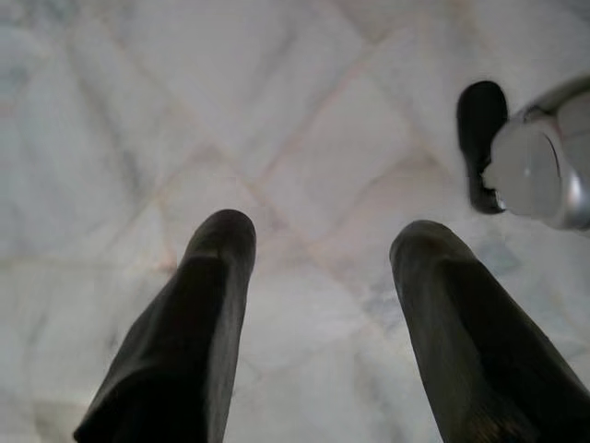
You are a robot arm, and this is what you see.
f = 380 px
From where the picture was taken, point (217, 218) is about 97 millimeters away.
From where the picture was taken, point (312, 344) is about 670 millimeters away.
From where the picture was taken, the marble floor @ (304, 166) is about 601 millimeters away.
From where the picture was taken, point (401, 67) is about 546 millimeters away.
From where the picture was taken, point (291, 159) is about 602 millimeters away.
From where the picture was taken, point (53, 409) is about 856 millimeters away.
